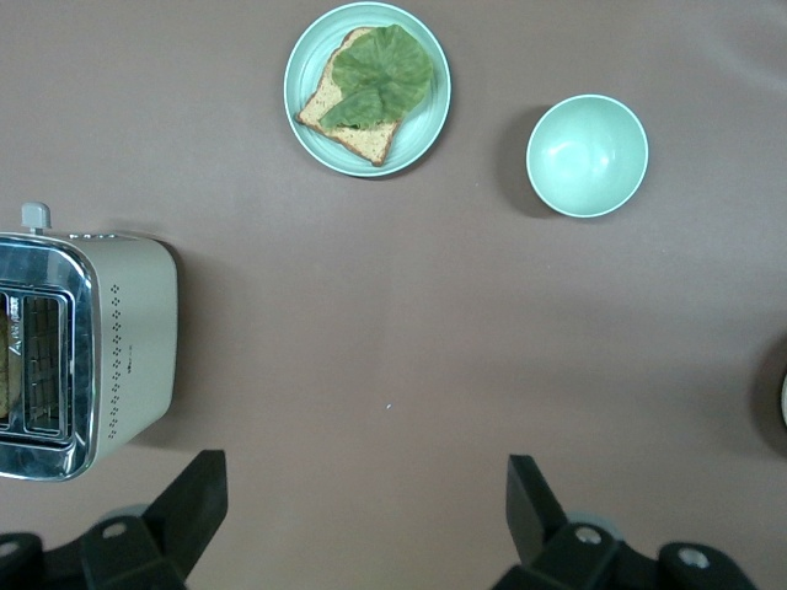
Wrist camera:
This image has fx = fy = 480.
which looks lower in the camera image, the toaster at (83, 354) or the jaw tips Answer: the jaw tips
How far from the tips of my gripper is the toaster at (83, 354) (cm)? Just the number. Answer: 42
